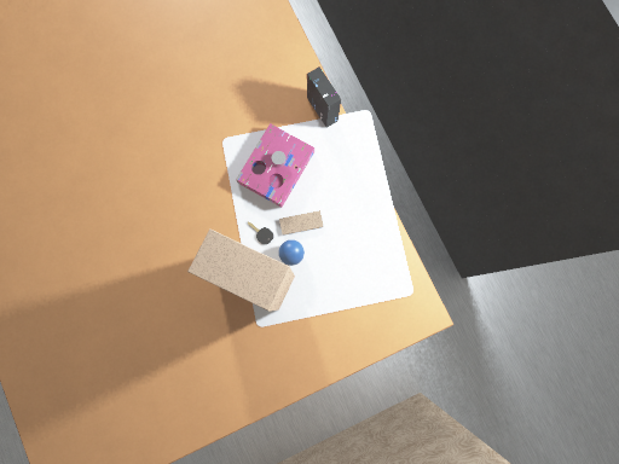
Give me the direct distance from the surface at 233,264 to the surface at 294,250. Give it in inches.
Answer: 7
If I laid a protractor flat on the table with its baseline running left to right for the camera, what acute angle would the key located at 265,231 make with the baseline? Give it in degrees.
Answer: 40
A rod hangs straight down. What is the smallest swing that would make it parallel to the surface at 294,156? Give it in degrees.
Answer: 90
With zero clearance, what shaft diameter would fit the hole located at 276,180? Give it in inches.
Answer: 1
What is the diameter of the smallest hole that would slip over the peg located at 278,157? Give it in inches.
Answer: 1
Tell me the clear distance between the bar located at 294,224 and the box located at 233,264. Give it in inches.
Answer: 2
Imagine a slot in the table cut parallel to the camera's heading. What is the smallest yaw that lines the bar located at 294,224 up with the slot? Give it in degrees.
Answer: 79
